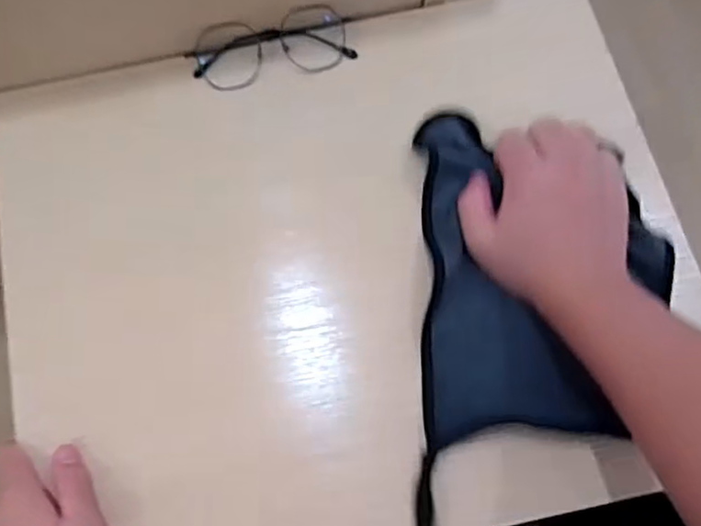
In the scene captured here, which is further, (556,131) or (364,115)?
(364,115)

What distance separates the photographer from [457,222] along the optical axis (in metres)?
0.475

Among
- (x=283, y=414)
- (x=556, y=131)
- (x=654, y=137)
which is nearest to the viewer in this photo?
(x=556, y=131)

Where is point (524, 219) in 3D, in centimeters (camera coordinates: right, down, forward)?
(11.3, -2.8, 43.4)

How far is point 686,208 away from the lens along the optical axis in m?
1.333

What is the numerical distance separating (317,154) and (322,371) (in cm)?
17.6

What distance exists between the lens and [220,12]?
513mm

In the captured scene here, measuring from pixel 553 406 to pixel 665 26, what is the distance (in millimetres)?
1137

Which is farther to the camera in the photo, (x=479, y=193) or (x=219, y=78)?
(x=219, y=78)

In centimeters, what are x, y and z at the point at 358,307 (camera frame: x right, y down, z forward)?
(0.6, 3.7, 53.1)

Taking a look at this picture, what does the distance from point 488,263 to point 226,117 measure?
0.774 feet

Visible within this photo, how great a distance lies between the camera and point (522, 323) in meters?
0.451

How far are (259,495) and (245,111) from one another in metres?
0.300

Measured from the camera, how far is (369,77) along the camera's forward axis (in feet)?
1.732

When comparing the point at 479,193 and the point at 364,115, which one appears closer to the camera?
the point at 479,193

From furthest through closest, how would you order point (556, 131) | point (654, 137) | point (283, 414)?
point (654, 137) > point (283, 414) > point (556, 131)

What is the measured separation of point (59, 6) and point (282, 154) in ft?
0.643

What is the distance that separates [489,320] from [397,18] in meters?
0.258

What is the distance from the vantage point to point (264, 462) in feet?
1.618

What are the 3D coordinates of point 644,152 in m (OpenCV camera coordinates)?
(0.219, -0.082, 0.502)

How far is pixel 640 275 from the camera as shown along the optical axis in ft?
1.548

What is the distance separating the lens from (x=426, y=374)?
1.491 feet

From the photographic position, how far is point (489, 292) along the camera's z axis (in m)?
0.457
